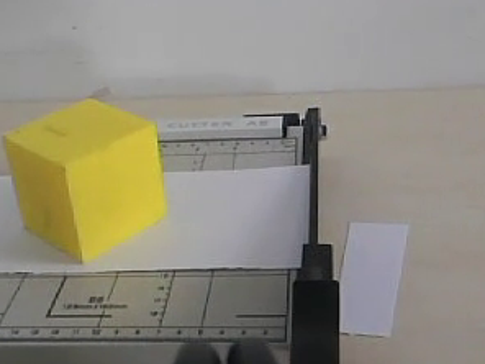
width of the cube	8 cm.
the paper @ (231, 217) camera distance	46 cm.
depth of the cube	41 cm.
